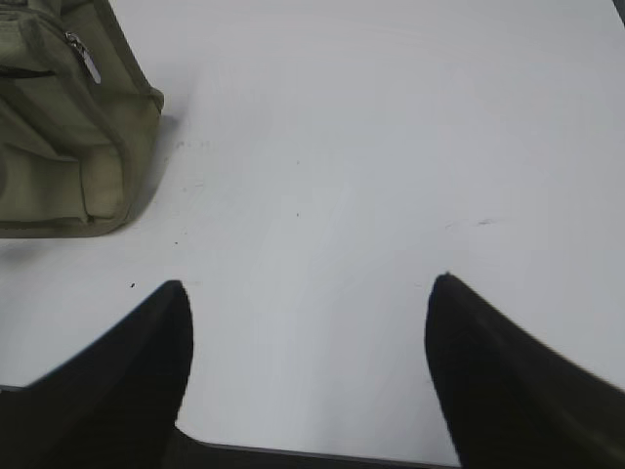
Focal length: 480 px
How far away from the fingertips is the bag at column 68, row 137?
32.4 centimeters.

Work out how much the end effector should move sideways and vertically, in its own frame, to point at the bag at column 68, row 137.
Left: 18.0 centimeters and down: 2.5 centimeters.

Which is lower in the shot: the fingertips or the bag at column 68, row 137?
The fingertips.

